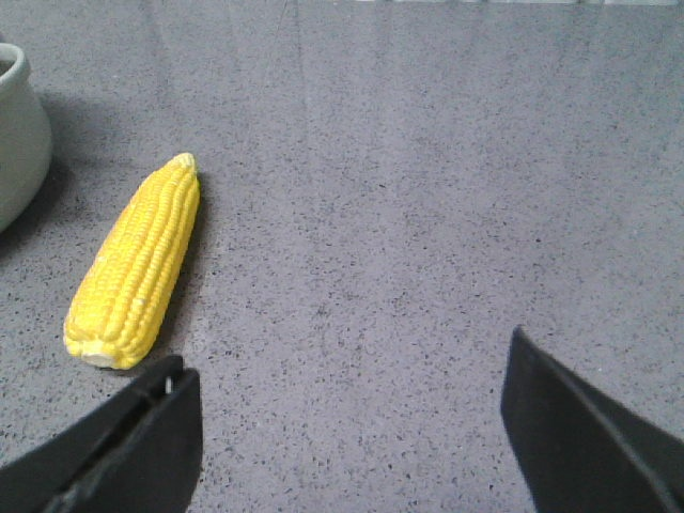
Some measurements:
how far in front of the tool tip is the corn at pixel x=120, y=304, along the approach 16.7 centimeters from the fingertips.
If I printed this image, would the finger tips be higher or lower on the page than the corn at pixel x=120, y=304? In the image, the finger tips appear lower than the corn at pixel x=120, y=304.
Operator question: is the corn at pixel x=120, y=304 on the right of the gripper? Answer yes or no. no
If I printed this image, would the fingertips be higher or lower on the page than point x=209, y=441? In the image, the fingertips appear higher than point x=209, y=441.
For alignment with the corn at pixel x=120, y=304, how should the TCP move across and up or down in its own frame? Go 12.6 centimeters left and 6.4 centimeters down.
